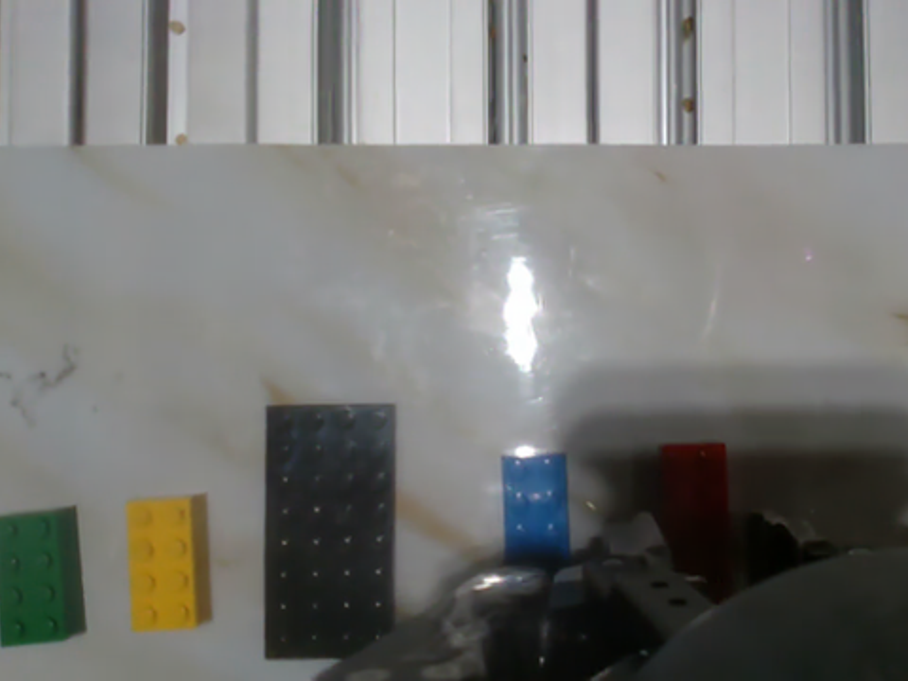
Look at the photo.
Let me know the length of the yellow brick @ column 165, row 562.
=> 32 mm
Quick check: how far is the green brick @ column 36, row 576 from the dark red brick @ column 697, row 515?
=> 164 mm
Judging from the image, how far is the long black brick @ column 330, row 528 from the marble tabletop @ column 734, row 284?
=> 122 mm
